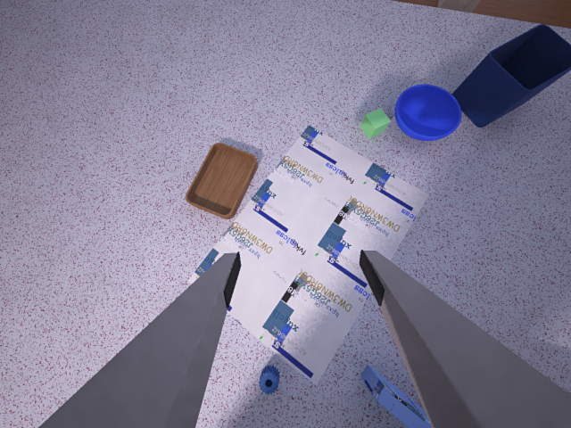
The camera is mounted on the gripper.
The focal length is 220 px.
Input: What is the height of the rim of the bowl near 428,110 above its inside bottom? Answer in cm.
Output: approximately 3 cm
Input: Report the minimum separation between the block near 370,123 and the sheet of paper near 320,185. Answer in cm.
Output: approximately 3 cm
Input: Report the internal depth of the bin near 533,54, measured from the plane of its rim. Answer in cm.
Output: approximately 7 cm
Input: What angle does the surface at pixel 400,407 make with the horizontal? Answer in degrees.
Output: approximately 1 degree
